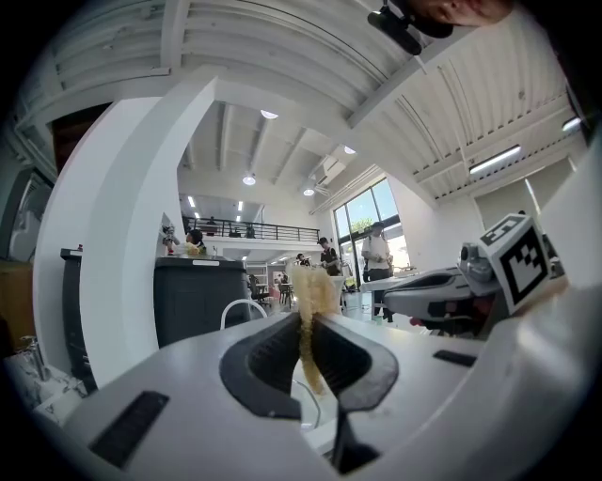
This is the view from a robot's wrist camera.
Checking: how far is the spot at (315,190) from my camera right now? Reply in plain English.
Answer: About 6.92 m from the camera.
What is the depth value of the spot at (315,339)? Reply in plain English.
Answer: I'd estimate 0.09 m.
Of the spot at (239,244) and the spot at (426,276), which is a longer way from the camera? Reply in plain English.
Answer: Looks like the spot at (239,244).
What depth would a depth sensor at the camera report for the spot at (213,172)? Reply in plain English.
Answer: Looks like 5.56 m.
depth of the spot at (352,176)
Reply in plain English.
Answer: The depth is 5.50 m.
How far off is the spot at (263,342) from whoever took this picture? Reply in plain English.
Answer: Close to 0.06 m.
